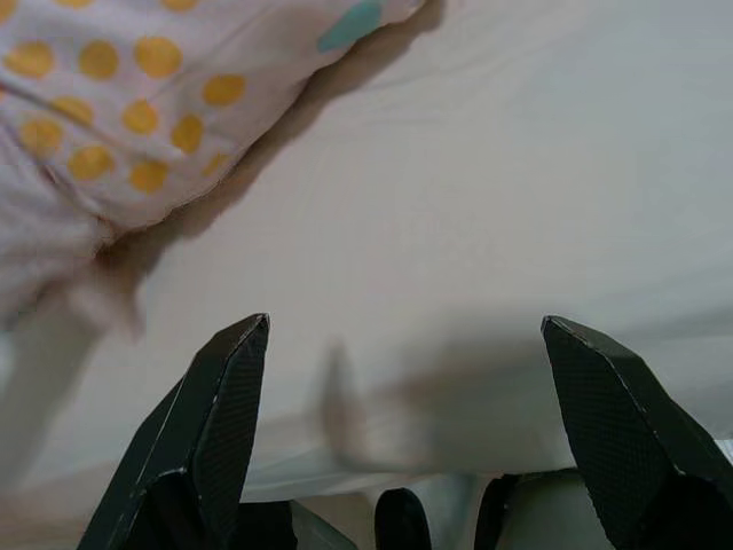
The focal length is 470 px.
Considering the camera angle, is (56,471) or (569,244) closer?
(569,244)

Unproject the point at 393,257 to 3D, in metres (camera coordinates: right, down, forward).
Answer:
(0.010, -0.005, 0.191)

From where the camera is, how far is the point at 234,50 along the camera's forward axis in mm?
180

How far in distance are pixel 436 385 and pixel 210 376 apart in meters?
0.115

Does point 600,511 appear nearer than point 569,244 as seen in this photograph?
Yes

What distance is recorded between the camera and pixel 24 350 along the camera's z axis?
0.249m

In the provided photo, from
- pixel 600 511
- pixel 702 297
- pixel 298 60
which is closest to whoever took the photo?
pixel 600 511

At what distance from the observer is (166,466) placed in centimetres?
6.6

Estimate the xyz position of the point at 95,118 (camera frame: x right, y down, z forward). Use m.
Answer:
(-0.104, -0.057, 0.176)

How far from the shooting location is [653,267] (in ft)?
0.504

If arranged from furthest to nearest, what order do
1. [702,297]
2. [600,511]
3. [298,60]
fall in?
[298,60] → [702,297] → [600,511]

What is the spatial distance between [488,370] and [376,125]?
12.2cm

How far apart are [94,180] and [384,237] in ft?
0.394

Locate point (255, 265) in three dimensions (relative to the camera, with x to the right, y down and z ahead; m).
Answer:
(-0.052, -0.002, 0.216)

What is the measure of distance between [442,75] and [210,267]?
14.2cm

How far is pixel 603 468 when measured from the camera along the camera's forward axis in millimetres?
84

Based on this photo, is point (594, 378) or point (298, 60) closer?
point (594, 378)

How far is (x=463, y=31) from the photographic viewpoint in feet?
0.701

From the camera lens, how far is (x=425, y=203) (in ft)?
0.635

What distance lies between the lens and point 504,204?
0.179 metres

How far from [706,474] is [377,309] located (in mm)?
130

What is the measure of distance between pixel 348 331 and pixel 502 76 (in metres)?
0.128

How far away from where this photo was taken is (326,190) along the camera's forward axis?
21.5 centimetres
